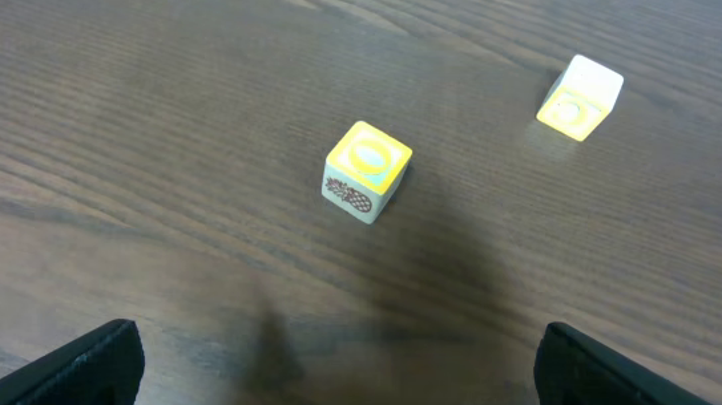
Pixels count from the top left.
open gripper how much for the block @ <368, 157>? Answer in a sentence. The breadth of the block @ <368, 157> is about 1.3 inches.
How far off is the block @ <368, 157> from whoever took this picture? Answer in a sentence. The block @ <368, 157> is at a depth of 7.5 inches.
